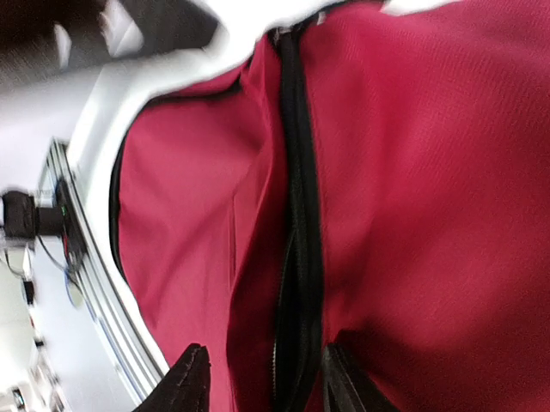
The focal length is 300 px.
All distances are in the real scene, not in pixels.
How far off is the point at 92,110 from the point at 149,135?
36.5cm

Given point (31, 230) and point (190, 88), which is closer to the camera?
point (190, 88)

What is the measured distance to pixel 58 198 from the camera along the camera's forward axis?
1.594 ft

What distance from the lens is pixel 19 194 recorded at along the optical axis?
36.0 centimetres

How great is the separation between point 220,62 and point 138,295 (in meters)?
0.247

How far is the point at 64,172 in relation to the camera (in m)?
0.495

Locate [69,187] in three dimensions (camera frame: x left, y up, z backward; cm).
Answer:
(37.8, 3.6, -47.4)

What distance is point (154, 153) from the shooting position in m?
0.205

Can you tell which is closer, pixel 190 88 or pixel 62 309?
pixel 190 88

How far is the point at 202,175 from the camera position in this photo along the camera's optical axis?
0.578 feet

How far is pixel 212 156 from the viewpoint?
173mm

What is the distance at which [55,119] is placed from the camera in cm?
48.8

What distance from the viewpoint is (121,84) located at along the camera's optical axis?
0.406 meters

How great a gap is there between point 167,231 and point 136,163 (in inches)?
2.58

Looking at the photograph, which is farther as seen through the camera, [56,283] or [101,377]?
[56,283]

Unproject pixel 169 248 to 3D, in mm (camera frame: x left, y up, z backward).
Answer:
(69, -29, -199)

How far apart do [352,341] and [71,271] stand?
1.726ft

